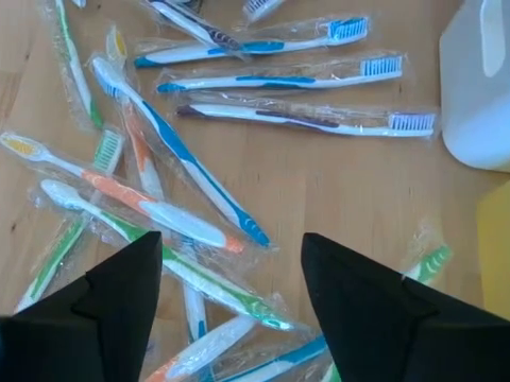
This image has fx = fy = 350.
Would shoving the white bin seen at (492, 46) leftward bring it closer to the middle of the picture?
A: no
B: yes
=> B: yes
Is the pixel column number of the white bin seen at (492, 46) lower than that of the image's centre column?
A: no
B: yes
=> A: no
